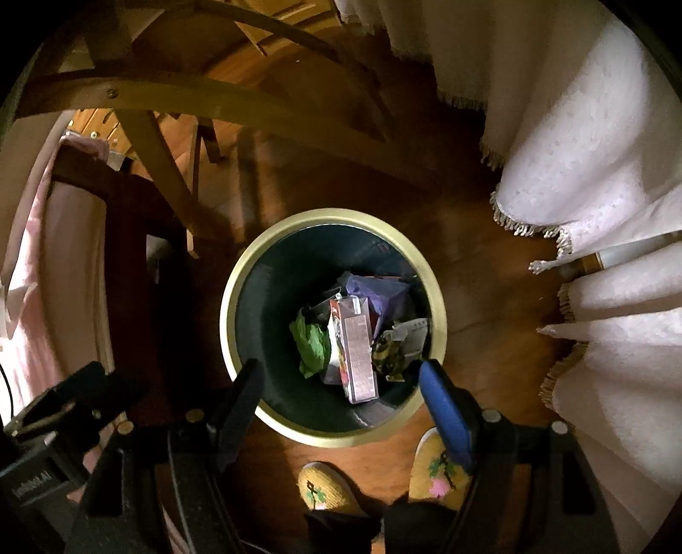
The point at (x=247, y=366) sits 0.108 metres from the camera.
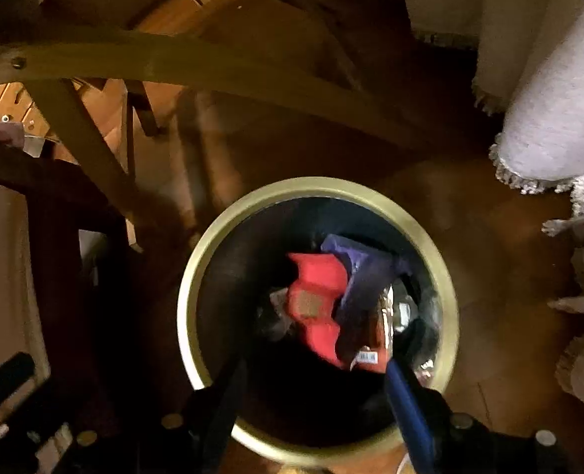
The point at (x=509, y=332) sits 0.330 metres from the camera.
